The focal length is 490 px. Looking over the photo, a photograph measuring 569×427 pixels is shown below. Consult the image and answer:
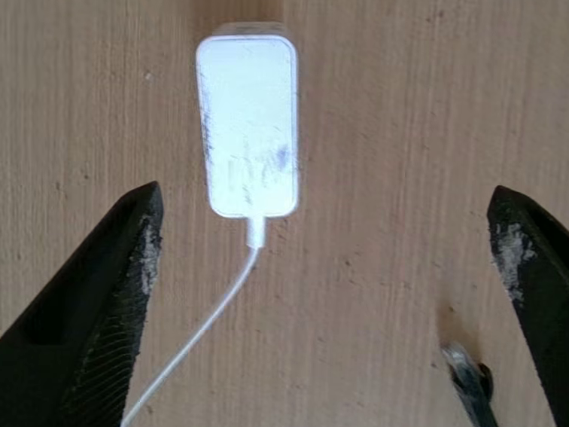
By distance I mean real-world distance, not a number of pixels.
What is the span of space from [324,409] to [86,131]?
0.164m

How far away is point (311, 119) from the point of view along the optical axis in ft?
0.692

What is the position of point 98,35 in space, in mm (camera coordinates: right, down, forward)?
(-81, -77, 214)

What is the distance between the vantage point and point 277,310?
220 millimetres

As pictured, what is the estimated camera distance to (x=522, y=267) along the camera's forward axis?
0.110m

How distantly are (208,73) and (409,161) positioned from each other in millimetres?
105

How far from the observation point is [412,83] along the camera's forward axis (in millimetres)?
208

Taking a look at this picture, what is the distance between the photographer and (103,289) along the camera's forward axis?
0.086 meters

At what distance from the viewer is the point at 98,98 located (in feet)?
0.711

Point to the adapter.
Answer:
(249,124)

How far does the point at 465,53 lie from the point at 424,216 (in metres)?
0.070

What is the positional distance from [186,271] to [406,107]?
0.393 ft

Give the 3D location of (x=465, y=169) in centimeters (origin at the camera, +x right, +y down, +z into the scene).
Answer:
(7.9, -1.9, 21.3)

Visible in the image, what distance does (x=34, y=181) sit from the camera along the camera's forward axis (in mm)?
219

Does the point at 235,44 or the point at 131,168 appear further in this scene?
the point at 131,168

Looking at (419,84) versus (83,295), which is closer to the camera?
(83,295)

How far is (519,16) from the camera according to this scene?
0.202 m

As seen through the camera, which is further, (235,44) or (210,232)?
(210,232)
